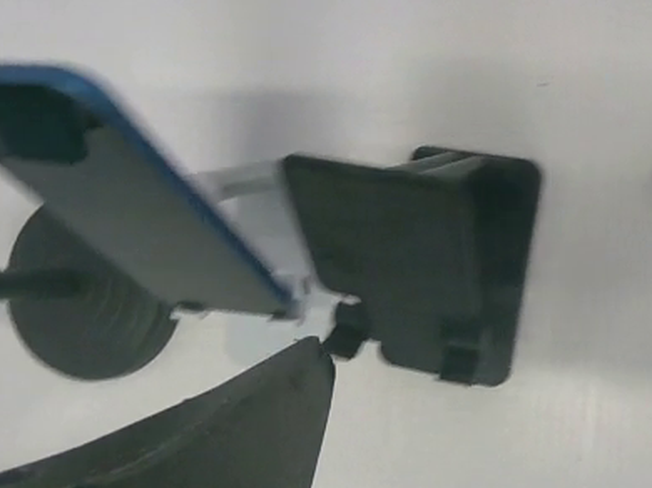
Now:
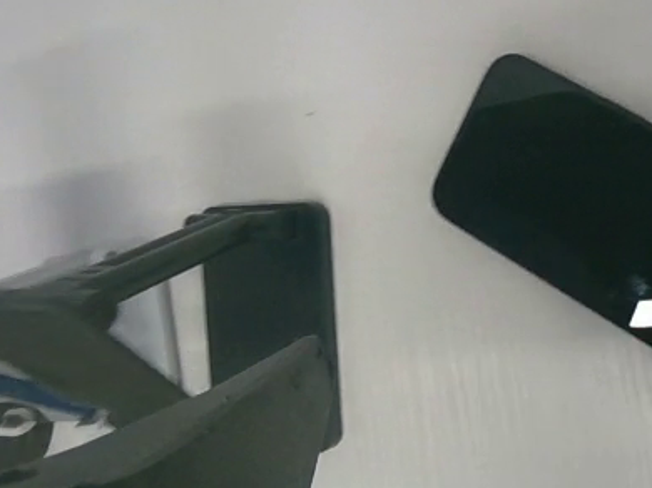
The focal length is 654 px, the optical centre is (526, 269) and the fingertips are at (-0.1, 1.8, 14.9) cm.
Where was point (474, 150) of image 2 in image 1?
out of view
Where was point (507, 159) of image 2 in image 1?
out of view
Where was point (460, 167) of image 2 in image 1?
out of view
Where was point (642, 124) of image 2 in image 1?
out of view
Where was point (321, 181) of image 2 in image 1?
[544, 144]
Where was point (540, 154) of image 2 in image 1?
out of view
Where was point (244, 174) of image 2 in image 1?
[462, 124]
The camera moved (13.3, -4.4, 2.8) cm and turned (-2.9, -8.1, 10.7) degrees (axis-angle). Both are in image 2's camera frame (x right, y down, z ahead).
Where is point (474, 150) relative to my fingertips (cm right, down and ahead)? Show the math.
In image 1: out of view, so can't triangulate
Depth by eye ≈ 25.9 cm
Right of the camera = (x − centre x) × depth / focal length = (474 − 526) × 25.9 / 654 = -2.1 cm
Down from the camera = (y − centre y) × depth / focal length = (150 − 269) × 25.9 / 654 = -4.7 cm
Offset = (right, down, depth) − fingertips = (-2.1, -4.7, 25.9) − (-0.1, 1.8, 14.9) = (-2.0, -6.5, 11.0) cm
Would the fingertips close on that exact spot? no
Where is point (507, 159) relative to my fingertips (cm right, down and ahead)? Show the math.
In image 1: out of view, so can't triangulate
Depth by eye ≈ 25.5 cm
Right of the camera = (x − centre x) × depth / focal length = (507 − 526) × 25.5 / 654 = -0.7 cm
Down from the camera = (y − centre y) × depth / focal length = (159 − 269) × 25.5 / 654 = -4.3 cm
Offset = (right, down, depth) − fingertips = (-0.7, -4.3, 25.5) − (-0.1, 1.8, 14.9) = (-0.6, -6.1, 10.6) cm
Would the fingertips close on that exact spot? no
